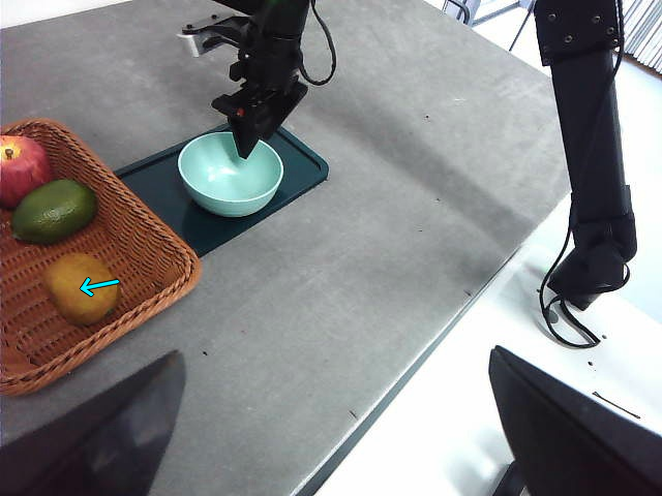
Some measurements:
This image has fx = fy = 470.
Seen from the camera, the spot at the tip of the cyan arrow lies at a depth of 42.8cm.
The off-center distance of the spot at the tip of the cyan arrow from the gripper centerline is 23.3cm to the left.
